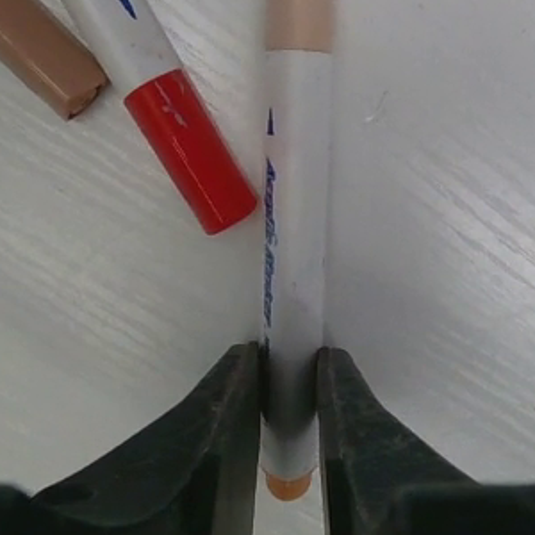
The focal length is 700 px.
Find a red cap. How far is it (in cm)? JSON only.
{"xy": [186, 150], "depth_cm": 12.8}
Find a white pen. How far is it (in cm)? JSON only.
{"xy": [295, 205], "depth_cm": 13.1}
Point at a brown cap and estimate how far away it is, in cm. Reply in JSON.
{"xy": [16, 34], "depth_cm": 12.4}
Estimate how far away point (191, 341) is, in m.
0.146
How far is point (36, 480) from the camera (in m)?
0.155
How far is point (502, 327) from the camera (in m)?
0.145
